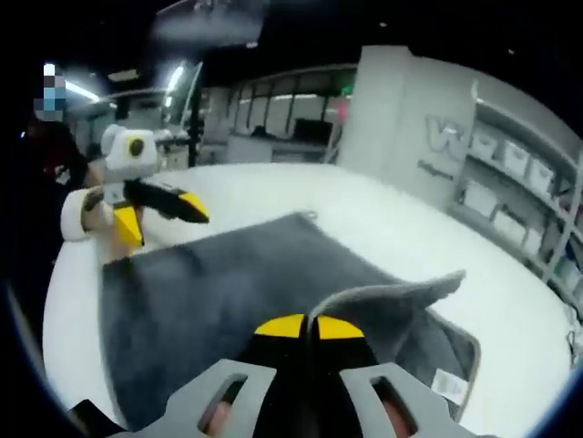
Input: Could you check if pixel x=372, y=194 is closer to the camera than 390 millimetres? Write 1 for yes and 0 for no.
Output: 0
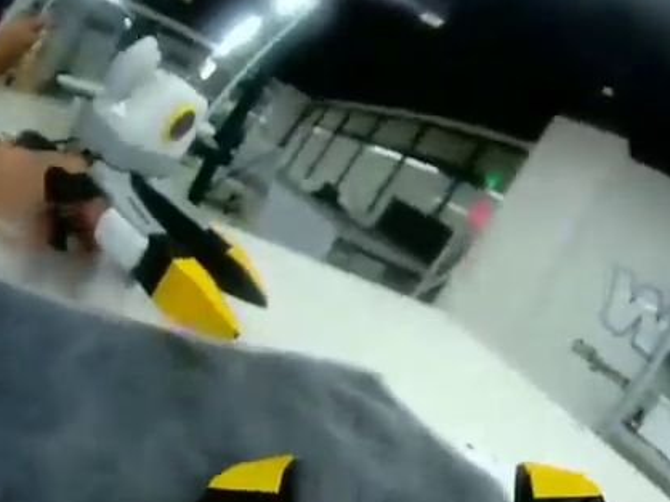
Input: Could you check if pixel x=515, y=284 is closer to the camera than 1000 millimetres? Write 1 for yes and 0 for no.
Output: 0
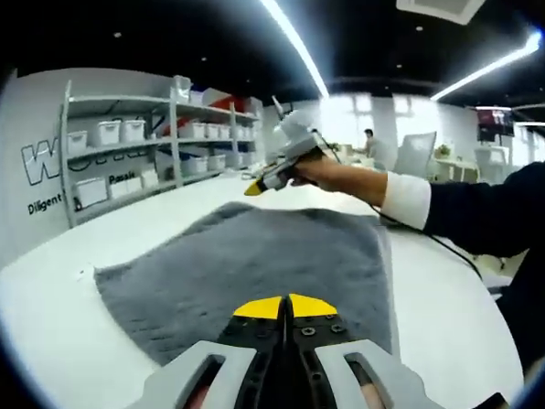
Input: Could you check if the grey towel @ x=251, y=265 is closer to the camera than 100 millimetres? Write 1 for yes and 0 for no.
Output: 0
